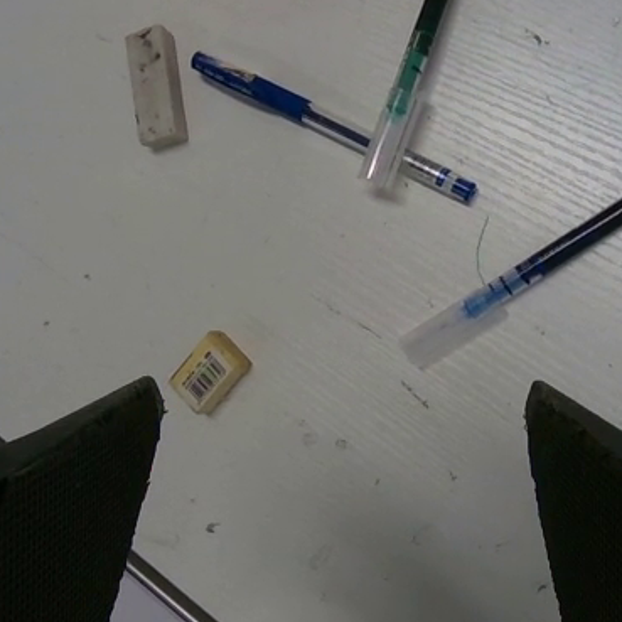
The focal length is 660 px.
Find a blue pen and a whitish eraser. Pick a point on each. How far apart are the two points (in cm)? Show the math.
Blue pen: pixel (476, 311), depth ≈ 26.8 cm
Whitish eraser: pixel (150, 48), depth ≈ 31.0 cm
Difference in the image plane ≈ 19.2 cm
Depth difference = 31.0 − 26.8 = 4.2 cm
Distance = √(difference in the image plane² + depth difference²) = √(19.2² + 4.2²) = 19.7 cm
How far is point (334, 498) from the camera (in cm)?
29.0
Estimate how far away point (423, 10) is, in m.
0.270
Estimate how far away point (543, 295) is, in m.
0.263
